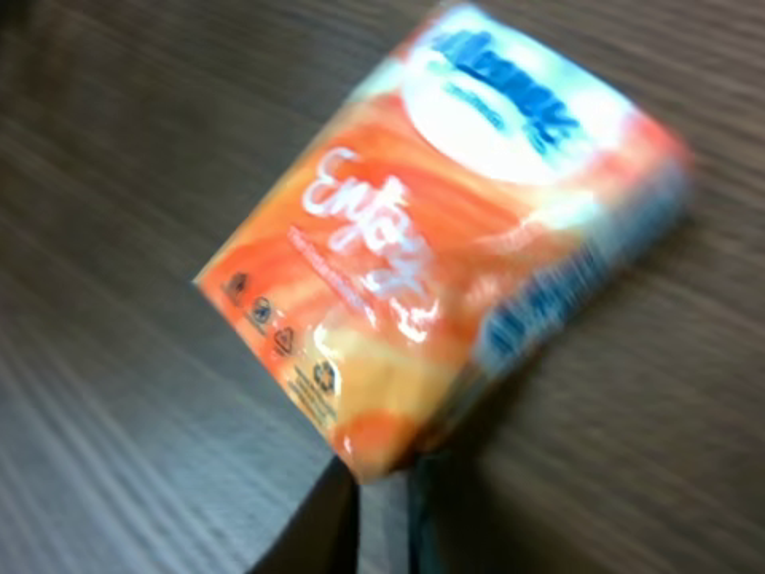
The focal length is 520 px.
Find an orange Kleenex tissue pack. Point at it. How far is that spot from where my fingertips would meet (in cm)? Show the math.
Where the fingertips would meet: at (382, 475), depth ≈ 9.5 cm
Orange Kleenex tissue pack: at (486, 182), depth ≈ 7.9 cm
Ahead = object depth - fingertip depth = 7.9 - 9.5 = -1.6 cm
Right of the fingertips ≈ 1.6 cm
Down from the fingertips ≈ -5.1 cm
Straight-line distance = √(ahead² + right² + down²) = √((-1.6)² + 1.6² + (-5.1)²) = 5.6 cm
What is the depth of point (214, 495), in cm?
12.3
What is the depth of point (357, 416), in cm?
8.1
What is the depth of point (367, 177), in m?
0.084
